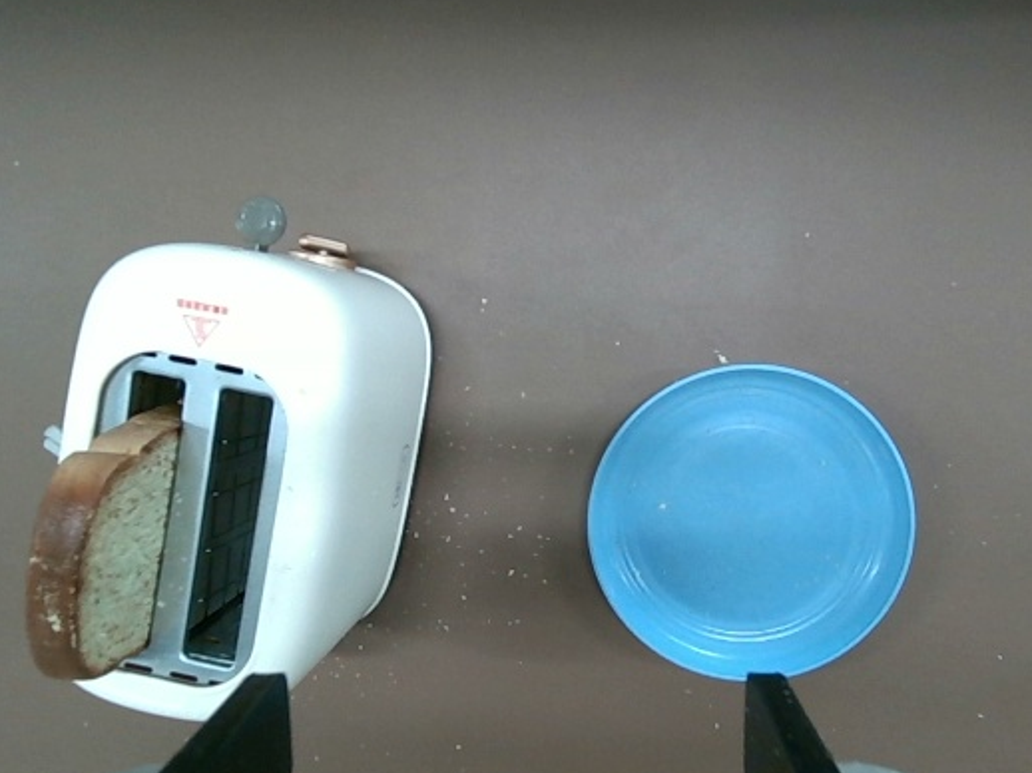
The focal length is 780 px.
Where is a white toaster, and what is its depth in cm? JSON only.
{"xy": [289, 357], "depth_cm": 33.7}
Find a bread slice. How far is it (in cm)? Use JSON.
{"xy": [104, 509], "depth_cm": 29.8}
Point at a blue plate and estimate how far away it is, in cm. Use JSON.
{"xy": [754, 507], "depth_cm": 49.0}
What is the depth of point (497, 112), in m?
0.48
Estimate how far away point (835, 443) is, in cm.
47.7
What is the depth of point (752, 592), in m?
0.49
